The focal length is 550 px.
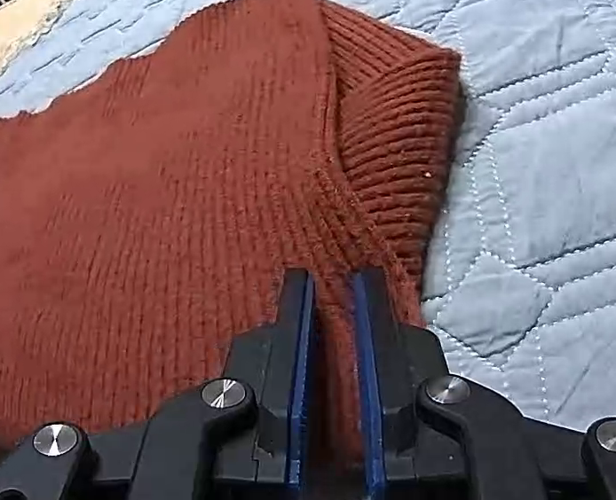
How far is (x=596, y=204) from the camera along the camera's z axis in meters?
0.125

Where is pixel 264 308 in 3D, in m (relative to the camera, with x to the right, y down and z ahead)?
(-0.011, 0.015, 0.139)

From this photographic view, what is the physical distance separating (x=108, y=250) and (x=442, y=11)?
150 mm

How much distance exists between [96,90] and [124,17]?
0.355ft

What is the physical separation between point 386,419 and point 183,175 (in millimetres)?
126

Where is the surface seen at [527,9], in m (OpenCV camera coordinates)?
(0.078, -0.082, 0.167)

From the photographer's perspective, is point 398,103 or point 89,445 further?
point 398,103

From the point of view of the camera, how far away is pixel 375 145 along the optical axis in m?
0.149

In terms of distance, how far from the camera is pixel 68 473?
66 mm

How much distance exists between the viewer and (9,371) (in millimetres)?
171

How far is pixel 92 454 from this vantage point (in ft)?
0.242

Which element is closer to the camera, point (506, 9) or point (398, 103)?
point (398, 103)

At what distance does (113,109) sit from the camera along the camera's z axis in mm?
246

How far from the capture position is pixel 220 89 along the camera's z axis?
0.202 metres

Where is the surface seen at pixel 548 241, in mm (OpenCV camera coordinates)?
(60, -1, 127)

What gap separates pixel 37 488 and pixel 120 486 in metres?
0.012

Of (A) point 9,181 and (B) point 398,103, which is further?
(A) point 9,181

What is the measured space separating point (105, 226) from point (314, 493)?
0.391ft

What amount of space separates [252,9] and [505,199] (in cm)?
14.7

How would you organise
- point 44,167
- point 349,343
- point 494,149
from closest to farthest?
1. point 349,343
2. point 494,149
3. point 44,167

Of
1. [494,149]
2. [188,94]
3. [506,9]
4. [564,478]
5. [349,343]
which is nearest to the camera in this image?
[564,478]

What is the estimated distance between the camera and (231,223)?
15.8 cm

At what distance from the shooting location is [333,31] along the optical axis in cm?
18.9
